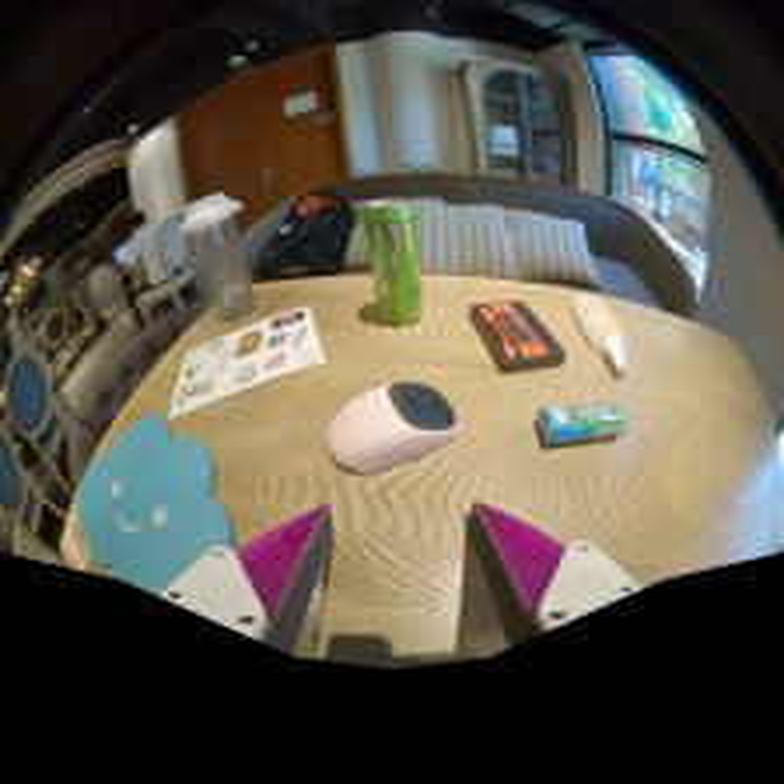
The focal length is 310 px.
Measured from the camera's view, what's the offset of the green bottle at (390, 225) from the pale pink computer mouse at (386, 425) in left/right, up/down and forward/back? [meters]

Right by 0.002 m, up by 0.195 m, forward by 0.056 m.

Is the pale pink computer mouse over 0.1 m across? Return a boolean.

False

